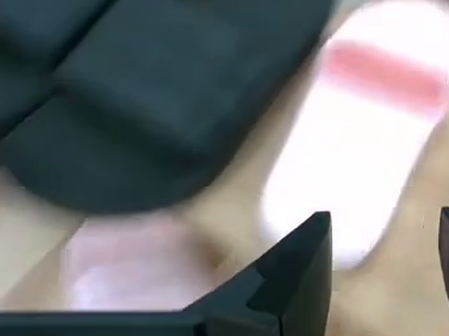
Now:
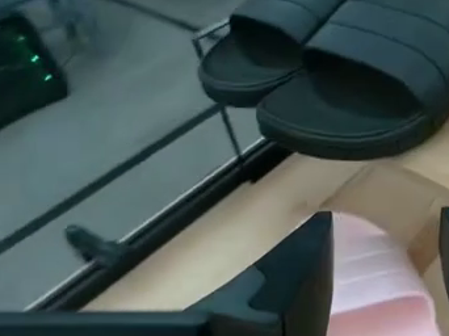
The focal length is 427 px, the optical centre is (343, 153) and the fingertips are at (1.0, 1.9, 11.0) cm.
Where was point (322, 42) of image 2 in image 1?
[77, 79]
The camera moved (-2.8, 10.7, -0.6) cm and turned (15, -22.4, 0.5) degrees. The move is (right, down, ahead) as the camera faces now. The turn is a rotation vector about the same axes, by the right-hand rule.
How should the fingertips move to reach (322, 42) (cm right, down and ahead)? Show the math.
Match in image 1: (77, 79)
Lens distortion: small
With the camera's turn undone = (77, 79) rotated by (-15, 22.4, -0.5) degrees = (273, 197)
Shift in y = 197 - 42 = 155 px
Pixels from centre = 197 - 153 = 44 px
Depth = (focal length * move down - pixels from centre * move ahead) / shift = (427 * 10.7 - 44 * (-0.6)) / 155 = (4568.9 - (-26.4)) / 155 = 4595.3 / 155 = 29.6 cm
Right of the camera = (x - centre x) * depth / focal length = (322 - 343) * 29.6 / 427 = -1.5 cm
Down from the camera = (y - centre y) * depth / focal length = (42 - 153) * 29.6 / 427 = -7.7 cm
Offset = (right, down, depth) - fingertips = (-1.5, -7.7, 29.6) - (1.0, 1.9, 11.0) = (-2.5, -9.6, 18.6) cm
Is that point where the fingertips would close? no
